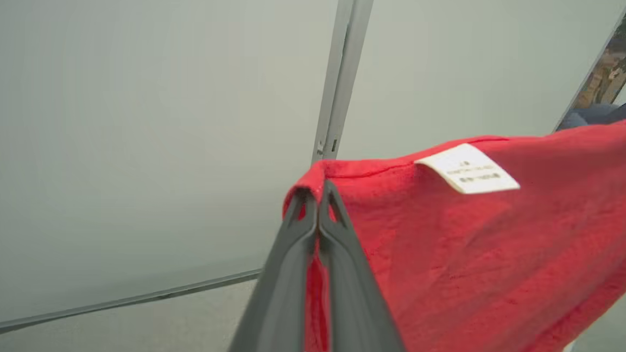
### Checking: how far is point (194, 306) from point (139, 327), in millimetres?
75

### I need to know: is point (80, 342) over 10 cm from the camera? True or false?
True

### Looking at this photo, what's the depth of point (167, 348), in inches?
13.6

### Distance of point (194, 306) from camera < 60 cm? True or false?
True

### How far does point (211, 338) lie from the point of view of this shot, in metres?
0.366

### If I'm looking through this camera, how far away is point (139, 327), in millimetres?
362

